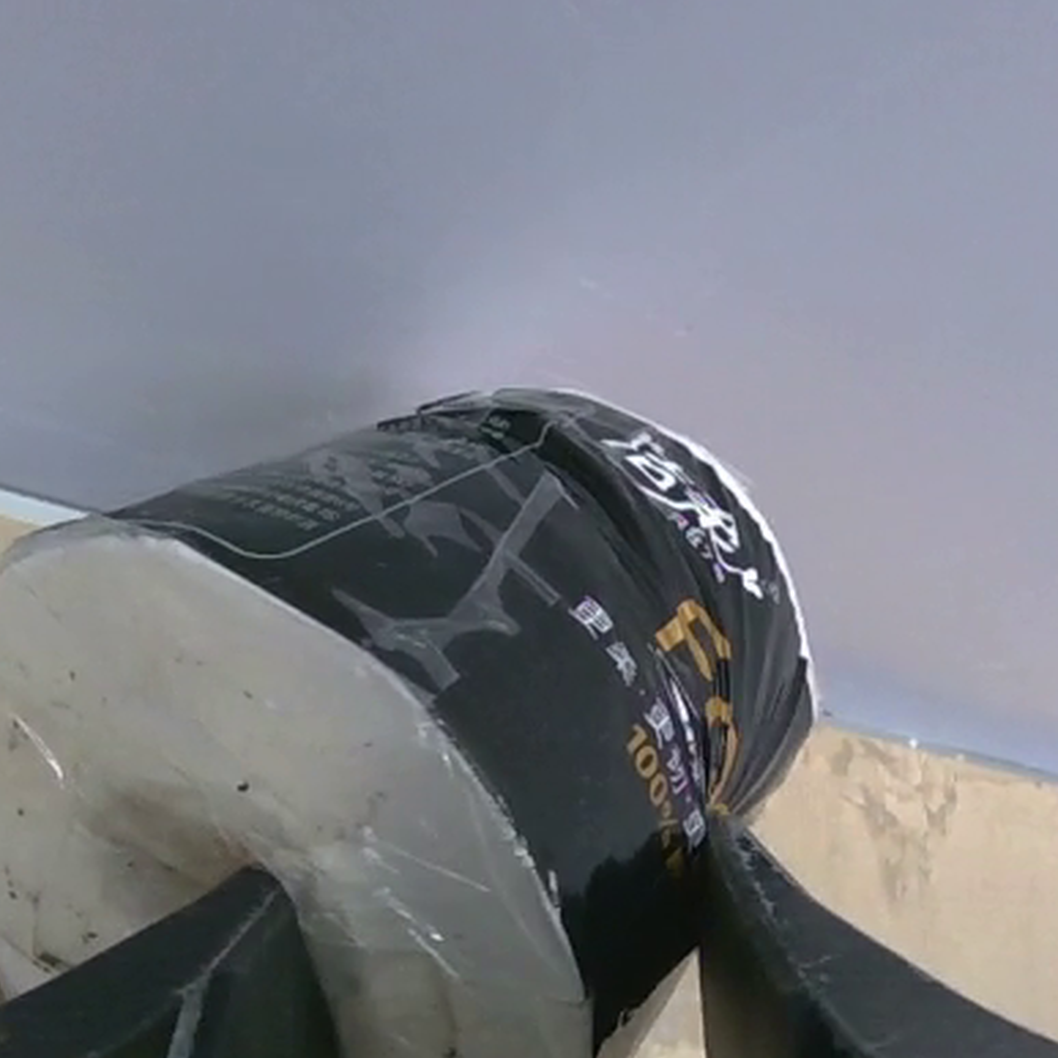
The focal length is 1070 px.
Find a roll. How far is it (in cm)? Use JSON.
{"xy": [449, 665], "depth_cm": 10.7}
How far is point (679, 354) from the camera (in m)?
0.205
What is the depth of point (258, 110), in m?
0.147
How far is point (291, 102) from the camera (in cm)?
14.6
